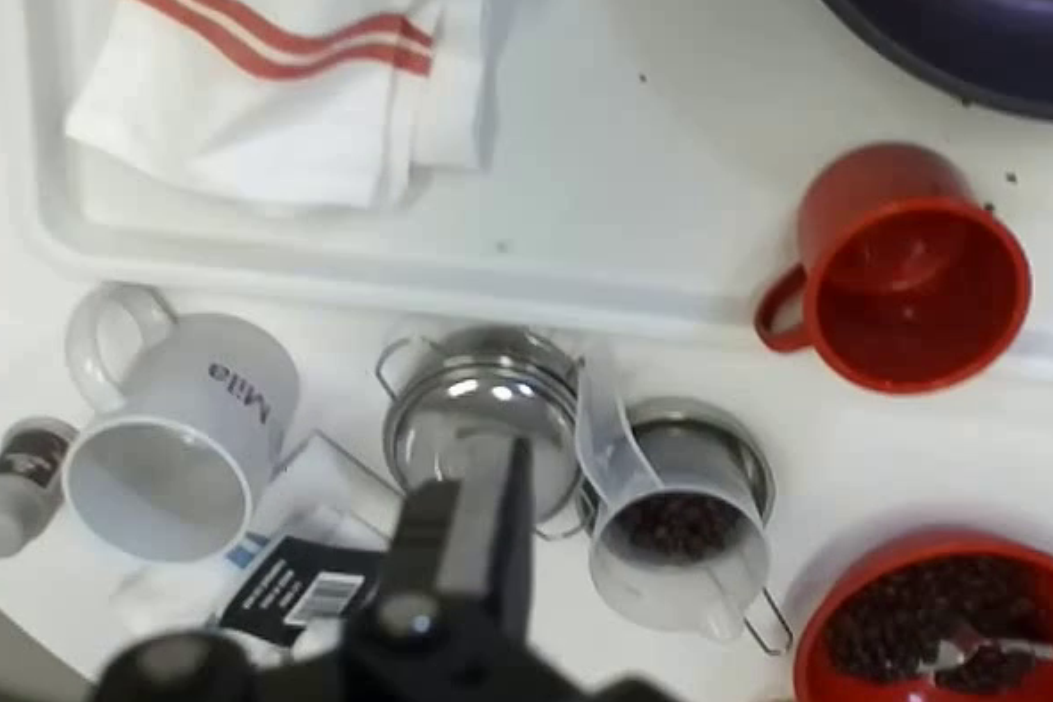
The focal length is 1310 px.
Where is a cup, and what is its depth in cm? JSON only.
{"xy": [909, 278], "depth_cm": 60.3}
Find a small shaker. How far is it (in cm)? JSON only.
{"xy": [15, 501], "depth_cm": 61.7}
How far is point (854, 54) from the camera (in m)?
0.559
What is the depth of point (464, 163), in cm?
57.5
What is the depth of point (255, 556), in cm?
67.1
